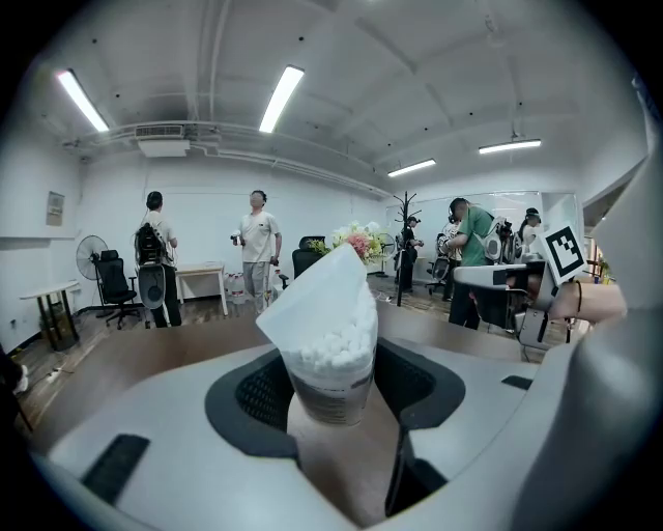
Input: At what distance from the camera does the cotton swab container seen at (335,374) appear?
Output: 0.07 meters
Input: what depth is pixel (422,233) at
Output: 4.01 meters
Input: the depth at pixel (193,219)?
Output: 2.24 meters
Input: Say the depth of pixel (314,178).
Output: 3.59 meters
